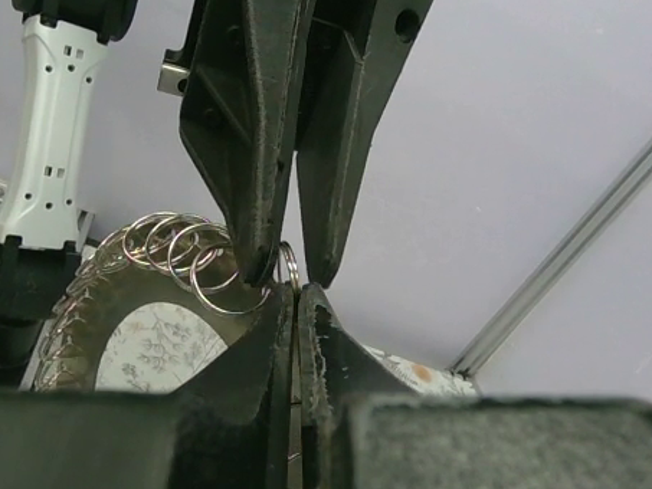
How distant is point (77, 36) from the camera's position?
1.500 feet

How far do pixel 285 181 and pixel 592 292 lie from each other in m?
0.896

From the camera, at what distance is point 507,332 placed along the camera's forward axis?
3.431ft

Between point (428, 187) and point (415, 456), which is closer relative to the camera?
point (415, 456)

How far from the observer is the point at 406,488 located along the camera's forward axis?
32 millimetres

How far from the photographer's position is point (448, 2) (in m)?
0.730

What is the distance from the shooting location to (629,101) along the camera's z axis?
85.3cm

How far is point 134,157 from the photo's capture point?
768 mm

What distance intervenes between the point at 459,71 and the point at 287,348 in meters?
0.757

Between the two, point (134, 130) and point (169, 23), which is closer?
point (169, 23)

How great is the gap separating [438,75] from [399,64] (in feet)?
2.162

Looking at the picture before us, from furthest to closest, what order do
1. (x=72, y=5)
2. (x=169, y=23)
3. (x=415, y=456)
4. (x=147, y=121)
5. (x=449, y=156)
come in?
(x=449, y=156)
(x=147, y=121)
(x=169, y=23)
(x=72, y=5)
(x=415, y=456)

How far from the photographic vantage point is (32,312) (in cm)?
47.9

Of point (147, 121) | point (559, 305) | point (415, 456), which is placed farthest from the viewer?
point (559, 305)

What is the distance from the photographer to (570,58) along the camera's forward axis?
31.51 inches

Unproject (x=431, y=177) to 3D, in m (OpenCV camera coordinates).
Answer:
(0.160, -0.103, 0.869)

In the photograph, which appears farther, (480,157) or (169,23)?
(480,157)

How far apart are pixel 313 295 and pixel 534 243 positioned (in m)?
0.913

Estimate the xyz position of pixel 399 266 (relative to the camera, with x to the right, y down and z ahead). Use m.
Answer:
(0.122, 0.037, 0.952)

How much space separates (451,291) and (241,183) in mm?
875

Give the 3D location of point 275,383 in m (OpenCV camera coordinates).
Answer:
(-0.008, 0.021, 0.085)

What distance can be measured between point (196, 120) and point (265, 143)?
54mm

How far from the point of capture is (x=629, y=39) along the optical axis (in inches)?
31.51
